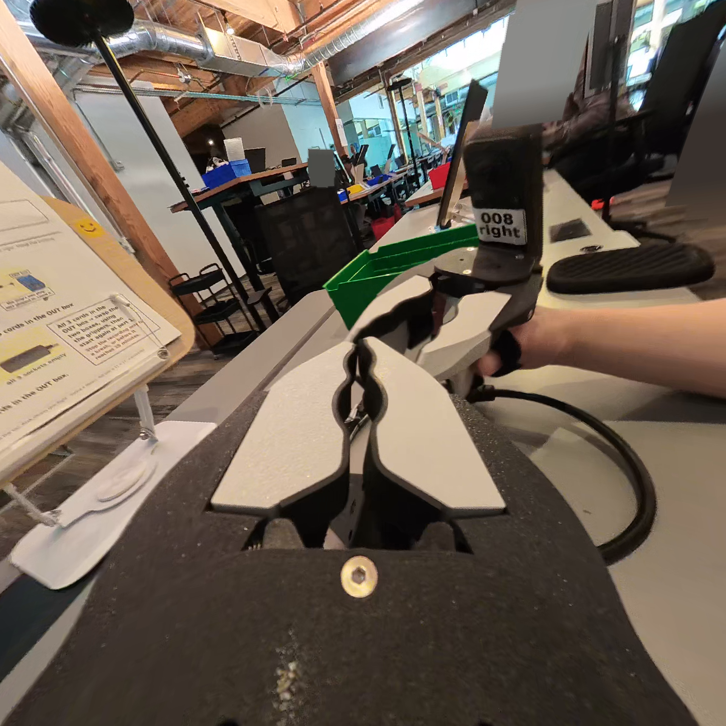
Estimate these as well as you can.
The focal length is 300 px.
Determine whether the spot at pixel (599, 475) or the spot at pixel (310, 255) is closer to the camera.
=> Looking at the spot at pixel (599, 475) and the spot at pixel (310, 255), the camera sits closer to the spot at pixel (599, 475).
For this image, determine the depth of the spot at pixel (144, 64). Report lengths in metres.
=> The spot at pixel (144, 64) lies at roughly 4.08 metres from the camera.
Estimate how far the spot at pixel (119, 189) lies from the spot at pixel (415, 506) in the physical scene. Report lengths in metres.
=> The actual distance between the spot at pixel (415, 506) and the spot at pixel (119, 189) is close to 3.36 metres.
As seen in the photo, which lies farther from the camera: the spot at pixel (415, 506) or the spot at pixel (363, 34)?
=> Comparing the spot at pixel (363, 34) and the spot at pixel (415, 506), the more distant object is the spot at pixel (363, 34).
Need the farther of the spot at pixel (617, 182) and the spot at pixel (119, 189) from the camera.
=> Between the spot at pixel (119, 189) and the spot at pixel (617, 182), the one that lies farther from the camera is the spot at pixel (119, 189).
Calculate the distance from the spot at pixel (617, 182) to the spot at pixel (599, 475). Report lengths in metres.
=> A string stretched from the spot at pixel (617, 182) to the spot at pixel (599, 475) would measure 2.11 metres.
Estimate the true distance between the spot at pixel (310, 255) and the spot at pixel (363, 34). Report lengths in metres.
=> Straight-line distance, the spot at pixel (310, 255) to the spot at pixel (363, 34): 5.11 metres.
